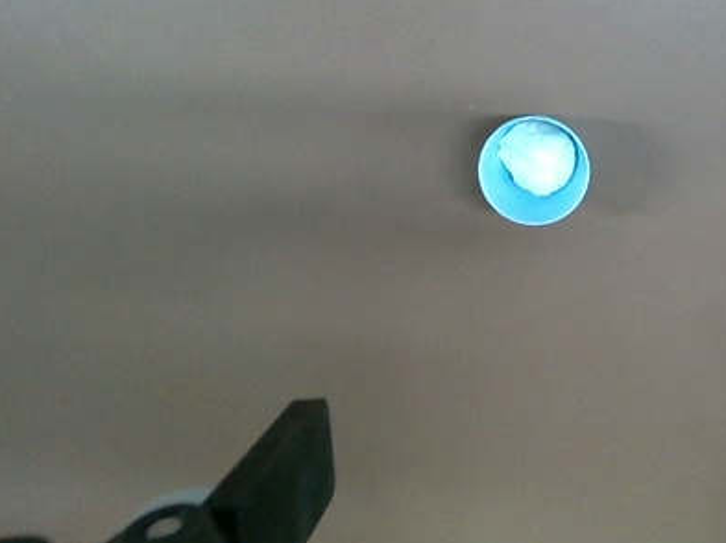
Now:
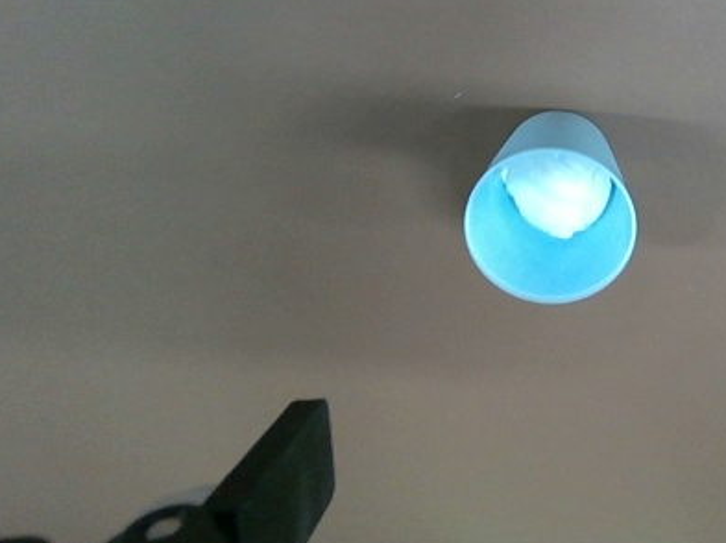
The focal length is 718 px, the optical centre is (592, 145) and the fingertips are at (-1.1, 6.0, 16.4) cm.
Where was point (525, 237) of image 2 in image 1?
[517, 194]
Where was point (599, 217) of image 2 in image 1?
[568, 180]
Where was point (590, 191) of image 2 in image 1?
[560, 164]
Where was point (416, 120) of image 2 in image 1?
[443, 125]
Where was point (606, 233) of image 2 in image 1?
[570, 186]
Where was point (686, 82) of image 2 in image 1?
[623, 94]
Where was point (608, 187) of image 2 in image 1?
[574, 156]
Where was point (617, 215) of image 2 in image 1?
[580, 178]
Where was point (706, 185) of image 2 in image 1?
[639, 168]
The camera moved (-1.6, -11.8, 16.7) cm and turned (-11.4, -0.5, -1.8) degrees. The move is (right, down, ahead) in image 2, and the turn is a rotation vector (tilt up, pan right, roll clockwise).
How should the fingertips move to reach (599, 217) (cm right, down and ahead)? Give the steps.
In image 1: (568, 180)
Lens distortion: small
With the camera's turn undone = (568, 180) rotated by (11.4, 0.5, 1.8) degrees = (575, 36)
Shift in y = 36 - 217 = -181 px
Pixels from centre = 36 - 145 = -109 px
Depth = (focal length * move down - pixels from centre * move ahead) / shift = (718 * (-11.8) - (-109) * 16.7) / (-181) = (-8472.4 - (-1820.3)) / (-181) = -6652.1 / (-181) = 36.8 cm
Right of the camera = (x - centre x) * depth / focal length = (599 - 592) * 36.8 / 718 = 0.4 cm
Down from the camera = (y - centre y) * depth / focal length = (217 - 145) * 36.8 / 718 = 3.7 cm
From the fingertips = (right, down, depth) - fingertips = (0.4, 3.7, 36.8) - (-1.1, 6.0, 16.4) = (1.5, -2.3, 20.4) cm
Between the fingers? no
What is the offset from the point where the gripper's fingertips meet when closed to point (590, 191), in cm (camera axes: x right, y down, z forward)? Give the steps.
In image 1: (560, 164)
Lens distortion: small
With the camera's turn undone = (560, 164) rotated by (11.4, 0.5, 1.8) degrees = (568, 19)
Shift in y = 19 - 191 = -172 px
Pixels from centre = 19 - 145 = -126 px
Depth = (focal length * move down - pixels from centre * move ahead) / shift = (718 * (-11.8) - (-126) * 16.7) / (-172) = (-8472.4 - (-2104.2)) / (-172) = -6368.2 / (-172) = 37.0 cm
Right of the camera = (x - centre x) * depth / focal length = (590 - 592) * 37.0 / 718 = -0.1 cm
Down from the camera = (y - centre y) * depth / focal length = (191 - 145) * 37.0 / 718 = 2.4 cm
From the fingertips = (right, down, depth) - fingertips = (-0.1, 2.4, 37.0) - (-1.1, 6.0, 16.4) = (1.0, -3.6, 20.6) cm
Between the fingers? no
